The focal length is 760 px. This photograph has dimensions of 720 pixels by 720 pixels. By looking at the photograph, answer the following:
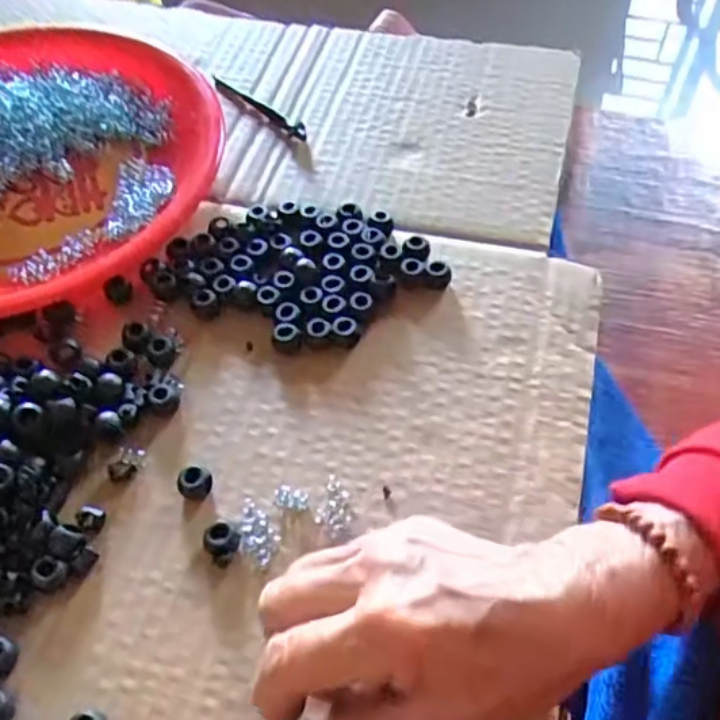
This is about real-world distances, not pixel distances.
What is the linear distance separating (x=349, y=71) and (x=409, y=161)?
0.319 ft

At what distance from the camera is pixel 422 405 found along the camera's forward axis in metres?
0.369

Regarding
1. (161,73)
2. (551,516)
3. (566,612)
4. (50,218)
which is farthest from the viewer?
(161,73)

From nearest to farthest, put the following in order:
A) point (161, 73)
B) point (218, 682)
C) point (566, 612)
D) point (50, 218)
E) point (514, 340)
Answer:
point (566, 612) < point (218, 682) < point (514, 340) < point (50, 218) < point (161, 73)

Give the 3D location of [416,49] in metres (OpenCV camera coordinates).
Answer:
(0.039, -0.218, 0.530)

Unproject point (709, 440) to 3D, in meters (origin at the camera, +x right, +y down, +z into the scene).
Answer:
(0.136, 0.031, 0.294)

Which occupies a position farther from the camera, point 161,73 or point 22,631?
point 161,73

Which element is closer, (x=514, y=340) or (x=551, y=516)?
(x=551, y=516)

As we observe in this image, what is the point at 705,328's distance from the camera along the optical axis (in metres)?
0.423

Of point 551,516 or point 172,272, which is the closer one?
point 551,516

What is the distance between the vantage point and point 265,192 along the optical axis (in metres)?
0.459

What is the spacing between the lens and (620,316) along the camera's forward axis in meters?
0.425

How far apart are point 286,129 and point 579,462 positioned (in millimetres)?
284

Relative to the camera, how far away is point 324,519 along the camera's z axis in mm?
335

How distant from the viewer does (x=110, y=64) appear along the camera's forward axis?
0.502 meters

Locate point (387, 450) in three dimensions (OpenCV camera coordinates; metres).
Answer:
(0.013, 0.042, 0.355)

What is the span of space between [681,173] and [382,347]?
0.260m

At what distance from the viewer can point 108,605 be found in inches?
12.43

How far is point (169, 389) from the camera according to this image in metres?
0.371

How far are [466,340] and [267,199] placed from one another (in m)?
0.153

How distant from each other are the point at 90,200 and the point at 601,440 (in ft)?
1.044

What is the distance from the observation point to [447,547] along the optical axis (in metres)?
0.272

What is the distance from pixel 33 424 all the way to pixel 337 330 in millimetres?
150
